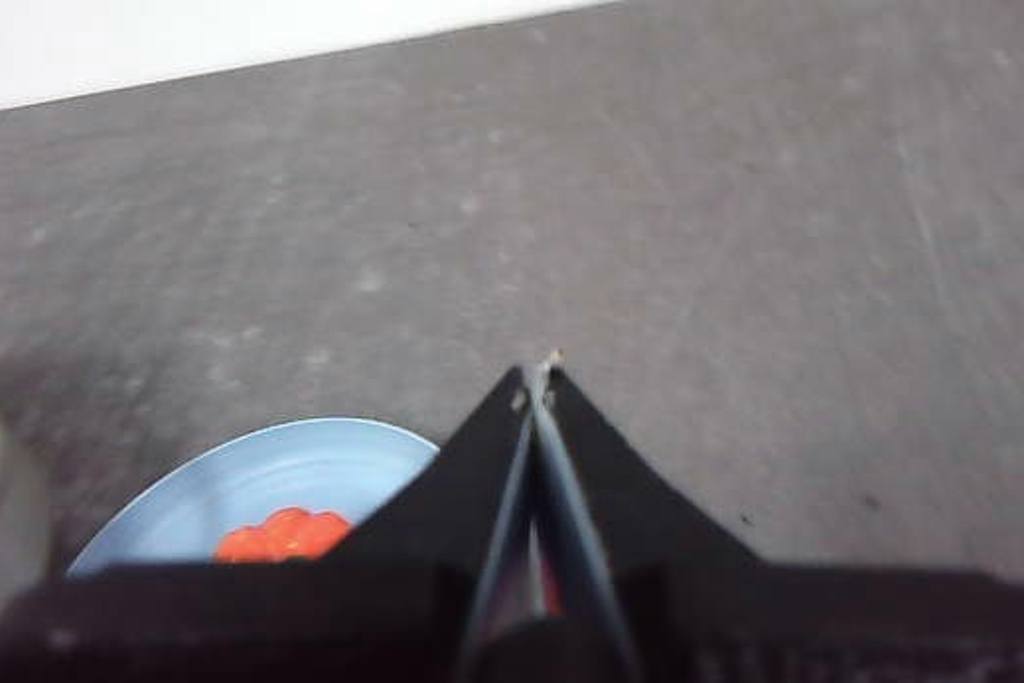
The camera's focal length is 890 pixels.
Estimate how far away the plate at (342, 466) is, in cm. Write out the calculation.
Physical size ~ 15.1 cm
Opposite edges: (105, 526), (433, 445)
Apparent size = sqrt((433 - 105)**2 + (526 - 445)**2) = 338 px
Depth = focal length * physical size / apparent size = 890 * 15.1 / 338 = 39.8 cm
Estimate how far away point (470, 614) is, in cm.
7.5
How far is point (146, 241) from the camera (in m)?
0.62
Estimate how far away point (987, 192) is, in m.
0.51
